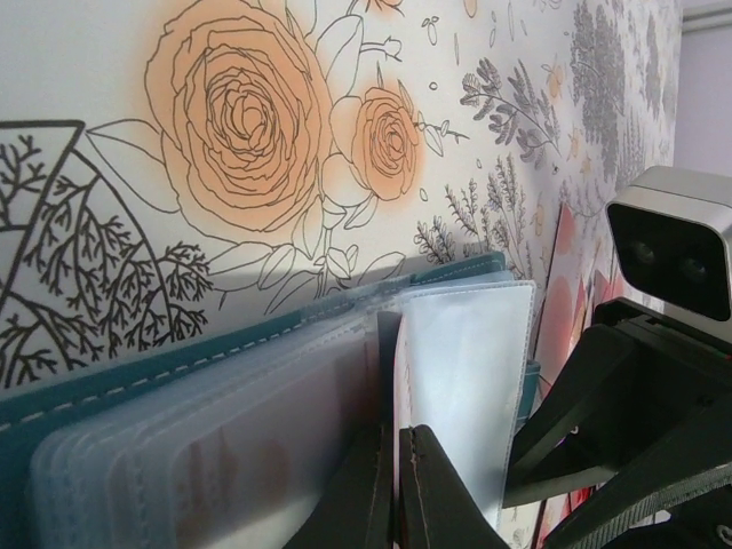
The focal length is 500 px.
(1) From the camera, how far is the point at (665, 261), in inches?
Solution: 6.2 in.
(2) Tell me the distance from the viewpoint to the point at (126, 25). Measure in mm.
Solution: 68 mm.
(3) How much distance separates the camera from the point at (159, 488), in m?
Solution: 0.066 m.
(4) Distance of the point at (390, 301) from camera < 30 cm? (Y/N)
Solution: Y.
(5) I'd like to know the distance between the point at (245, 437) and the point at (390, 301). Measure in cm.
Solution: 4.8 cm.
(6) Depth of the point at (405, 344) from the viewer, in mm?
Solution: 115 mm.
